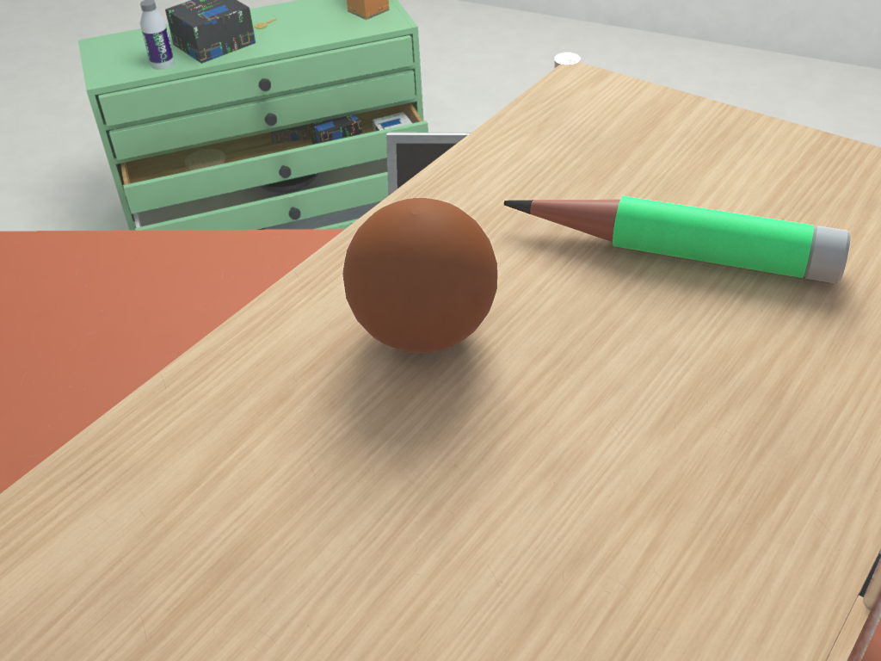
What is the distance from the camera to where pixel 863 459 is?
24.9cm

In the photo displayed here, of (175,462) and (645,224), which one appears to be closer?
(175,462)

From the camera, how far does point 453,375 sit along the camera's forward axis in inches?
10.91

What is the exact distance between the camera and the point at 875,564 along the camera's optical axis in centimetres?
70.3

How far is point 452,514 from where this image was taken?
0.242 meters

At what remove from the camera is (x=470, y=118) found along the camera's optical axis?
108.51 inches

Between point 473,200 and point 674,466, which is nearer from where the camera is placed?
point 674,466

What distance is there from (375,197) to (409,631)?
210.9cm

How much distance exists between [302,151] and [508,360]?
198.7cm

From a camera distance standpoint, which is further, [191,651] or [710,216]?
[710,216]

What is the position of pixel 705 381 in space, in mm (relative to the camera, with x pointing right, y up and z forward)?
(72, -14, 271)

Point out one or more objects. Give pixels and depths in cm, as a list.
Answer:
- marker (703,234): 29.9 cm

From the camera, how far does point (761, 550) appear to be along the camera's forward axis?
230mm

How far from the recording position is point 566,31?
10.265 feet

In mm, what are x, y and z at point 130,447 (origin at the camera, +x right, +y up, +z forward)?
(-82, -31, 262)

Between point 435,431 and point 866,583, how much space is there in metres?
0.566

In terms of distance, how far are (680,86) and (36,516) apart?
2.807m

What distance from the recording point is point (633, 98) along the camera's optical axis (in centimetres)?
38.7
